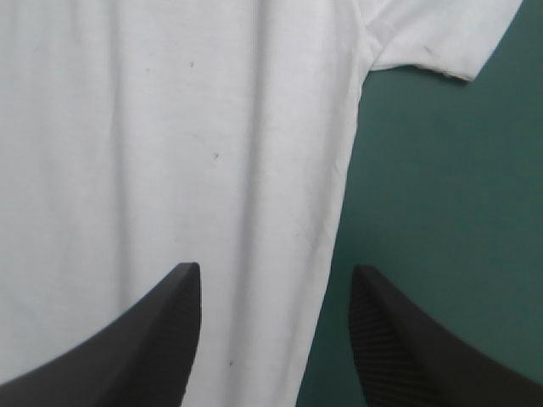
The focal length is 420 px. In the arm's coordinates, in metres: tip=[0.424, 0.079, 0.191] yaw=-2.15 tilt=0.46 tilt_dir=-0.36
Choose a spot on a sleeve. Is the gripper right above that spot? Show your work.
Sleeve: pixel (433, 43)
Going straight down, the gripper lands at: (292, 260)
Gap right in the image ~ 0.076 m
Gap up in the image ~ 0.120 m
Image right, in the arm's axes = (cos(yaw), sin(yaw)) = (cos(-2.15), sin(-2.15)) = (-0.547, -0.837)
Image up, in the arm's axes = (-sin(yaw), cos(yaw)) = (0.837, -0.547)
Move = gap right * image right + gap up * image up = 0.076 * (-0.547, -0.837) + 0.120 * (0.837, -0.547) = (0.059, -0.129) m
Goal = tip + move = (0.424, 0.079) + (0.059, -0.129) = (0.483, -0.050) m
Length of the move = sqrt(0.059**2 + (-0.129)**2) = 0.142 m
Lined up (within 0.02 m)? 0.142 >= 0.02, so no
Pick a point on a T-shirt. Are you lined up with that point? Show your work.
T-shirt: pixel (153, 126)
Going straight down, the gripper lands at: (292, 260)
Gap right in the image ~ -0.080 m
Gap up in the image ~ 0.073 m
Image right, in the arm's axes = (cos(yaw), sin(yaw)) = (cos(-2.15), sin(-2.15)) = (-0.547, -0.837)
Image up, in the arm's axes = (-sin(yaw), cos(yaw)) = (0.837, -0.547)
Move = gap right * image right + gap up * image up = -0.080 * (-0.547, -0.837) + 0.073 * (0.837, -0.547) = (0.105, 0.027) m
Goal = tip + move = (0.424, 0.079) + (0.105, 0.027) = (0.529, 0.106) m
Length of the move = sqrt(0.105**2 + 0.027**2) = 0.108 m
Lined up (within 0.02 m)? 0.108 >= 0.02, so no
